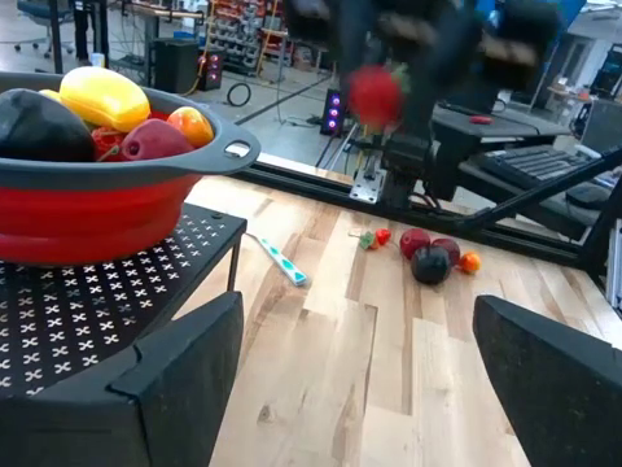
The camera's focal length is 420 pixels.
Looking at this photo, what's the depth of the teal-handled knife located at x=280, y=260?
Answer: 449 millimeters.
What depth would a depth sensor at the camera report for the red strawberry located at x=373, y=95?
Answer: 224 millimeters.
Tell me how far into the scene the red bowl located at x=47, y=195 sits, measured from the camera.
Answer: 190 millimeters.
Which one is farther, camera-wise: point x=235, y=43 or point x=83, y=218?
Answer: Point x=235, y=43.
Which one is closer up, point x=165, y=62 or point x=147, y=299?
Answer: Point x=147, y=299.
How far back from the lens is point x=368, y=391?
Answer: 332 millimeters.
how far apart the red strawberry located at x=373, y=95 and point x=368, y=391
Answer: 227 millimeters.
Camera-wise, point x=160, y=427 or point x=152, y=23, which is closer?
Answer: Point x=160, y=427.
